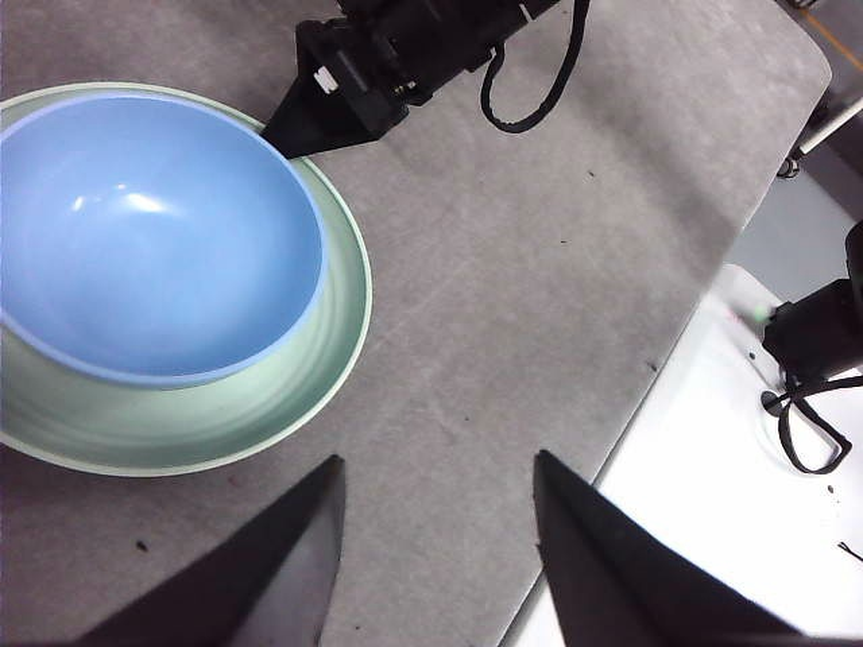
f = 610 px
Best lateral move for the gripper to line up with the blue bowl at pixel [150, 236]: left.
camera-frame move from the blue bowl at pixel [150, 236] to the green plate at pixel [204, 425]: 1 in to the right, 3 in down and 1 in back
